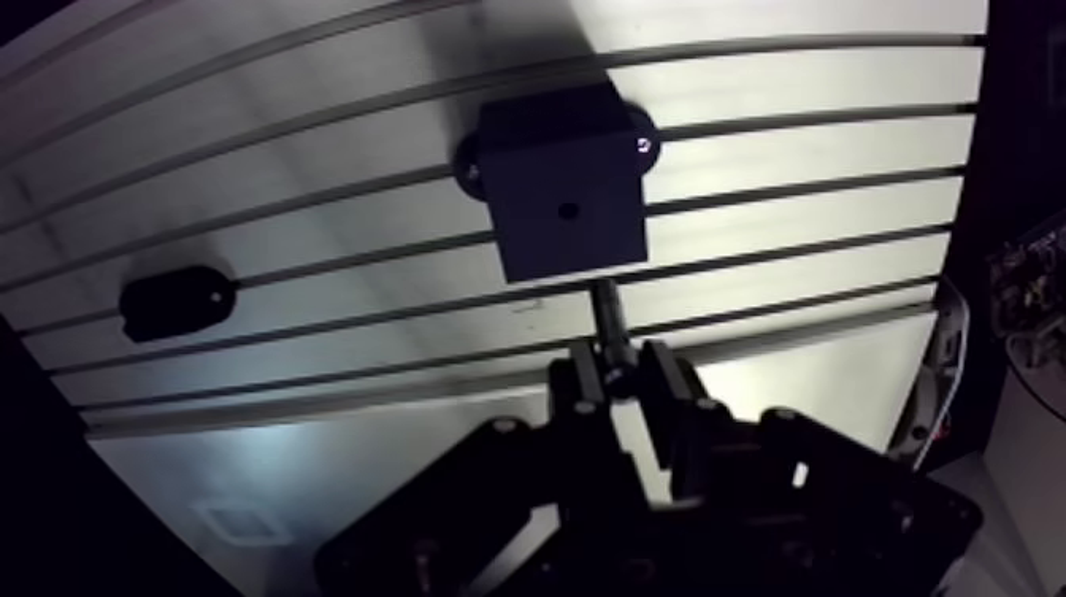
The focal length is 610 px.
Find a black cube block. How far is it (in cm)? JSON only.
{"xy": [563, 191], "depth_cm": 28.1}
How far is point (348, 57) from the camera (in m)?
0.302
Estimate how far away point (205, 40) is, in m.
0.287
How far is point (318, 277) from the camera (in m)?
0.396
